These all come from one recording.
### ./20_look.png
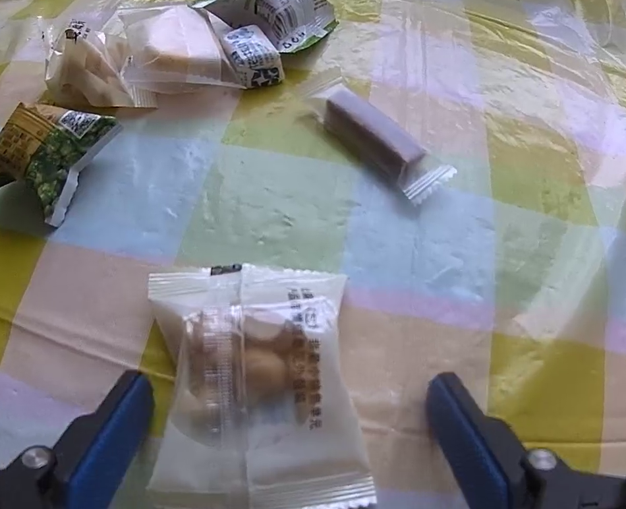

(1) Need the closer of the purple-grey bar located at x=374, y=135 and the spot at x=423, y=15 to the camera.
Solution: Out of the purple-grey bar located at x=374, y=135 and the spot at x=423, y=15, closest to the camera is the purple-grey bar located at x=374, y=135.
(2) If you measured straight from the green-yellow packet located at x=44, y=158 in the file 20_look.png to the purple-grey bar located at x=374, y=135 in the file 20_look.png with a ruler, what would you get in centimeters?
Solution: Taking depth into account, the green-yellow packet located at x=44, y=158 in the file 20_look.png and the purple-grey bar located at x=374, y=135 in the file 20_look.png are 12.5 cm apart.
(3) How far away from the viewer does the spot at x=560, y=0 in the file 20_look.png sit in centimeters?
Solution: The spot at x=560, y=0 in the file 20_look.png appears at a camera distance of 25.2 cm.
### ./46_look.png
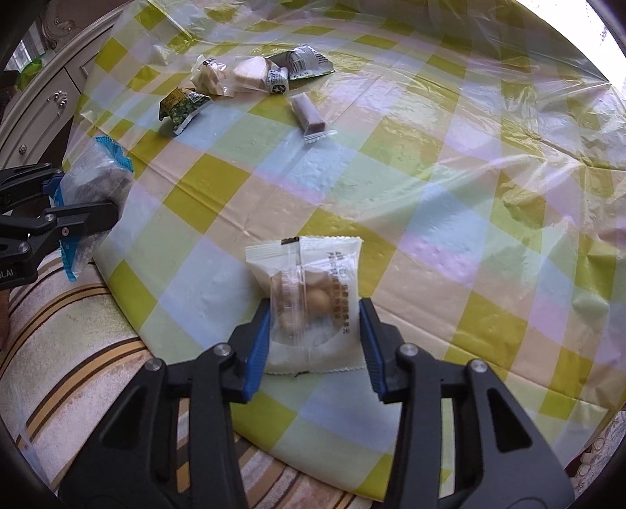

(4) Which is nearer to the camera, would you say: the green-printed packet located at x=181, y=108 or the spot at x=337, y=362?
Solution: In the depth comparison of the green-printed packet located at x=181, y=108 and the spot at x=337, y=362, the closer one is the spot at x=337, y=362.
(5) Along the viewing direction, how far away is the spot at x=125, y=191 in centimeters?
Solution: The camera is separated from the spot at x=125, y=191 by 10.4 cm.
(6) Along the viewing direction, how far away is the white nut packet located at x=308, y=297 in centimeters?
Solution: The white nut packet located at x=308, y=297 is at a depth of 10.6 cm.
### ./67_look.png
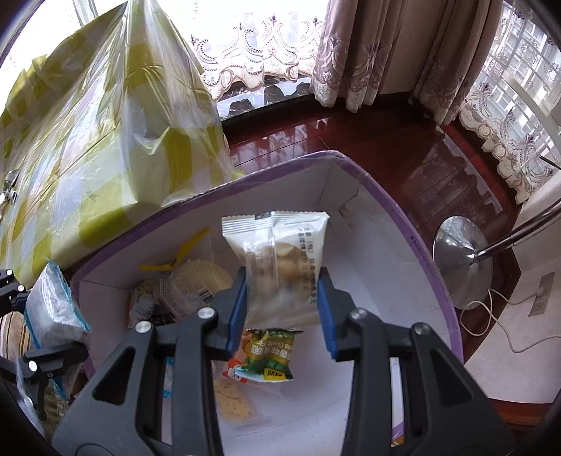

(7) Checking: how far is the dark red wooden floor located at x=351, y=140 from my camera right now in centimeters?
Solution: Measured from the camera, the dark red wooden floor located at x=351, y=140 is 101.0 cm away.
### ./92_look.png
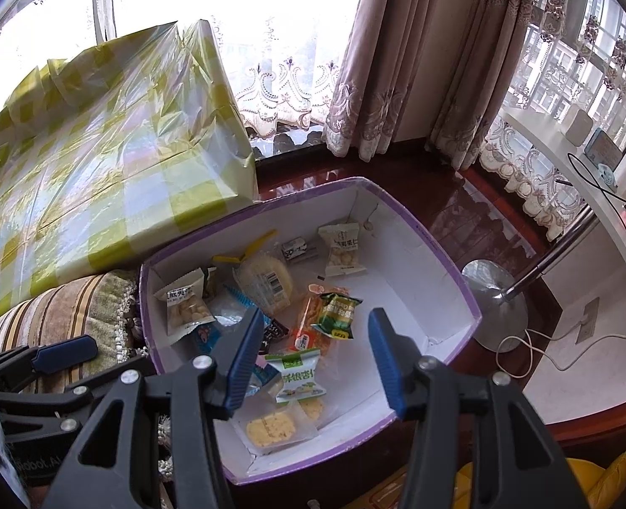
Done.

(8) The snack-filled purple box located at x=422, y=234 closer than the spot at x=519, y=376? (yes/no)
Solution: Yes
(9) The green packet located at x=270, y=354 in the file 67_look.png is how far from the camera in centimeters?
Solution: The green packet located at x=270, y=354 in the file 67_look.png sits 15.6 cm from the camera.
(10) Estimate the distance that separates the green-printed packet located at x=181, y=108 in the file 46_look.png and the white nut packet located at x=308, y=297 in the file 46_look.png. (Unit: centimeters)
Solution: distance from the green-printed packet located at x=181, y=108 in the file 46_look.png to the white nut packet located at x=308, y=297 in the file 46_look.png is roughly 21.4 cm
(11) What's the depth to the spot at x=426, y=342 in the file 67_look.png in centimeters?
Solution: The distance from the camera to the spot at x=426, y=342 in the file 67_look.png comes out to 5.7 cm.
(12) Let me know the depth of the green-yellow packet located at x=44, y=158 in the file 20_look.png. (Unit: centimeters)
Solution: In camera coordinates, the green-yellow packet located at x=44, y=158 in the file 20_look.png has a depth of 12.5 cm.
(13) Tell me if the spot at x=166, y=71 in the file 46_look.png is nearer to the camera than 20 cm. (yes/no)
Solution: No
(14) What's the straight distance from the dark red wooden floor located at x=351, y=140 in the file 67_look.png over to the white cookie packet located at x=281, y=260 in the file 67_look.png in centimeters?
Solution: Taking depth into account, the dark red wooden floor located at x=351, y=140 in the file 67_look.png and the white cookie packet located at x=281, y=260 in the file 67_look.png are 105.0 cm apart.
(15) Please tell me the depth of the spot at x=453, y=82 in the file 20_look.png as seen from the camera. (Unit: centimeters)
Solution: The distance from the camera to the spot at x=453, y=82 in the file 20_look.png is 18.4 cm.
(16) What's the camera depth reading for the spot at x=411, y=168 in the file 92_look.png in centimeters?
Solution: The spot at x=411, y=168 in the file 92_look.png sits 144.0 cm from the camera.
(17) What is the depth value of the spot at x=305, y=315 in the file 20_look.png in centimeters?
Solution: Relative to the camera, the spot at x=305, y=315 in the file 20_look.png sits at a depth of 10.8 cm.
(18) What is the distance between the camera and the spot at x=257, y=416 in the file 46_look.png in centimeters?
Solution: Along the camera's viewing axis, the spot at x=257, y=416 in the file 46_look.png is 10.5 cm out.
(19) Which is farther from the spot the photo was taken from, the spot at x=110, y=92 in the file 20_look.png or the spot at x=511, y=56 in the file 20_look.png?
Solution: Out of the spot at x=110, y=92 in the file 20_look.png and the spot at x=511, y=56 in the file 20_look.png, the one further from the camera is the spot at x=511, y=56 in the file 20_look.png.
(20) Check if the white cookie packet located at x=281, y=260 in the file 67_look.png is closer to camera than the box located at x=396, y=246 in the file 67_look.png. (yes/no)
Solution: Yes
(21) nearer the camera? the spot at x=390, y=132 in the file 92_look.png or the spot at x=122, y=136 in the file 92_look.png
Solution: Between the spot at x=390, y=132 in the file 92_look.png and the spot at x=122, y=136 in the file 92_look.png, the one more in the foreground is the spot at x=122, y=136 in the file 92_look.png.
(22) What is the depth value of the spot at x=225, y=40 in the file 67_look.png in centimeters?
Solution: The spot at x=225, y=40 in the file 67_look.png is at a depth of 63.8 cm.
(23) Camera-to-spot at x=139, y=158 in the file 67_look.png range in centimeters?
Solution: The distance from the camera to the spot at x=139, y=158 in the file 67_look.png is 13.7 cm.
